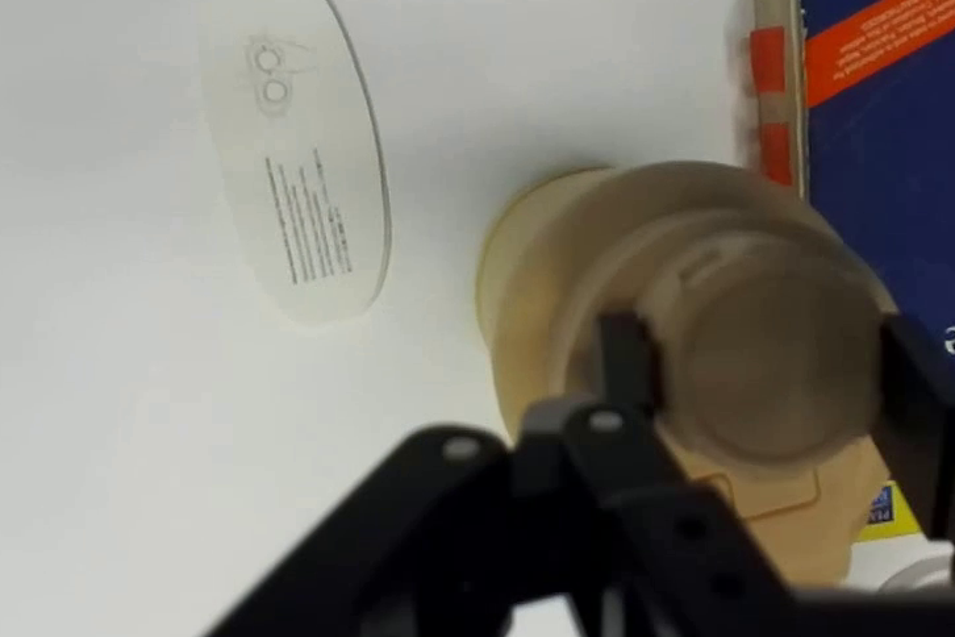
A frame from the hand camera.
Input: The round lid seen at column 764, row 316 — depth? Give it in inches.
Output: 6
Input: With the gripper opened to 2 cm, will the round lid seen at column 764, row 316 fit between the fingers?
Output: No
